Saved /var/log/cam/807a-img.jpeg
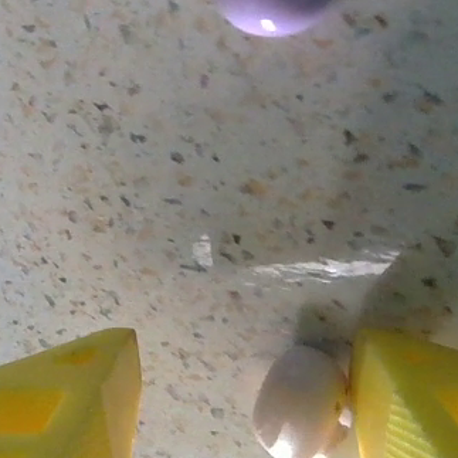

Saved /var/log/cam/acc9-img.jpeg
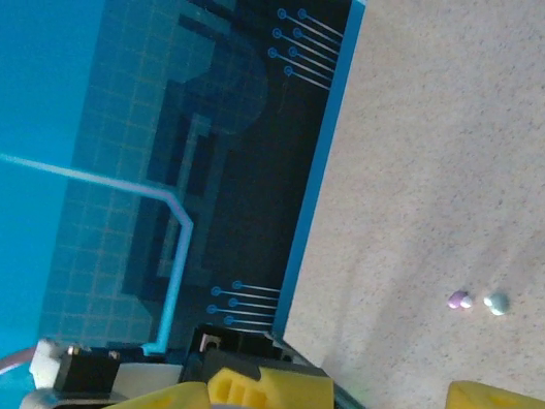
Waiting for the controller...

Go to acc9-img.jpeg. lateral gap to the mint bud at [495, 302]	Right 7 in.
